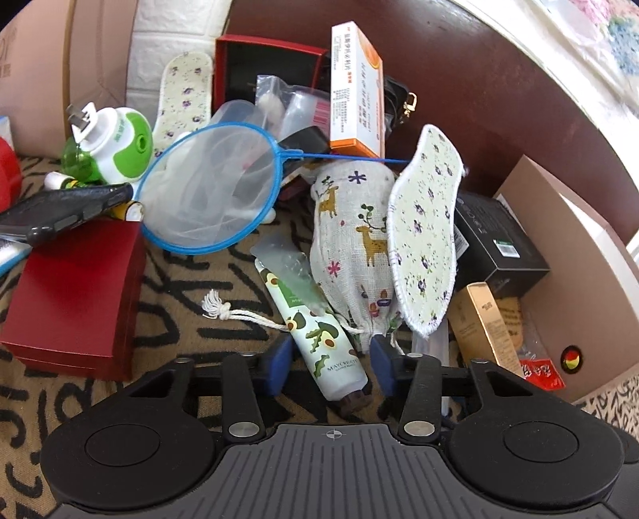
Is the spot at pixel (300, 234) nearer the camera than the spot at pixel (248, 161) is?
A) No B) Yes
A
Not the pixel distance, the real one: how far is the spot at pixel (192, 82) from the spot at pixel (221, 483)?
A) 12.9 inches B) 27.0 inches
A
How far is the spot at pixel (162, 316) away from the spot at pixel (300, 234)?
A) 4.8 inches B) 3.2 inches
A
What's the depth of the spot at pixel (192, 82) in this frame?
A) 9.3 inches B) 17.6 inches C) 33.3 inches
A
What's the camera's distance to the spot at pixel (206, 300)?
A) 6.3 inches B) 10.5 inches C) 2.3 inches D) 3.8 inches
A
Is the spot at pixel (391, 411) more than 10 inches from where the picture was taken?
A) Yes B) No
B
Is the camera more than 10 inches away from the spot at pixel (162, 316)?
A) Yes B) No
B
